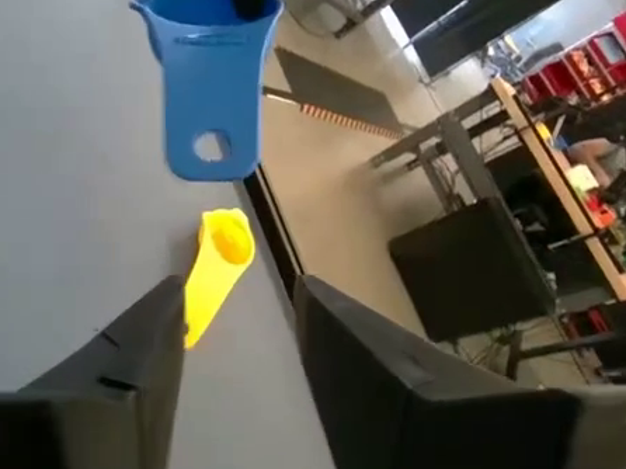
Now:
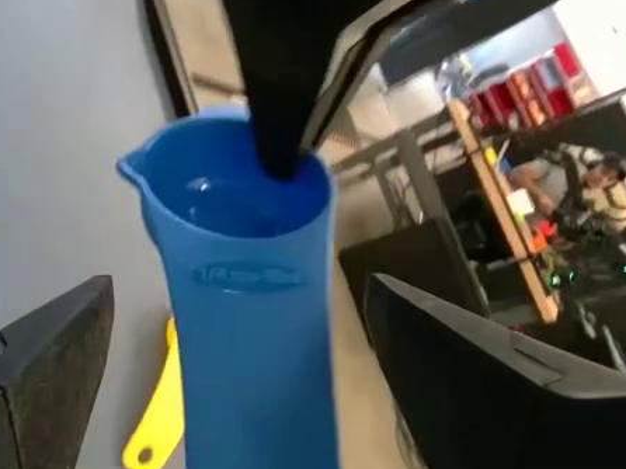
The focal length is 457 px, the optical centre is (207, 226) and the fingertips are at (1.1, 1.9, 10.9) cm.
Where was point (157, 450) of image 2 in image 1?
[193, 325]
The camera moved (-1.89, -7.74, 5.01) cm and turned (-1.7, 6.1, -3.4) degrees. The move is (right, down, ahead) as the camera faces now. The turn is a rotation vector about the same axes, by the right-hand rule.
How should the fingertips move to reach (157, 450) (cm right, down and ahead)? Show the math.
Match in image 1: (193, 325)
Lens distortion: small
With the camera's turn undone = (193, 325) rotated by (1.7, -6.1, 3.4) degrees = (139, 309)
Disparity in y = 309 - 450 = -141 px
Pixels from centre = 309 - 226 = 83 px
Depth = (focal length * move down - pixels from centre * move ahead) / disparity = (457 * (-7.74) - 83 * 5.01) / (-141) = (-3537.18 - 415.83) / (-141) = -3953.01 / (-141) = 28.0 cm
Right of the camera = (x - centre x) * depth / focal length = (157 - 207) * 28.0 / 457 = -3.1 cm
Down from the camera = (y - centre y) * depth / focal length = (450 - 226) * 28.0 / 457 = 13.7 cm
From the fingertips = (right, down, depth) - fingertips = (-3.1, 13.7, 28.0) - (1.1, 1.9, 10.9) = (-4.2, 11.8, 17.1) cm
Between the fingers? no
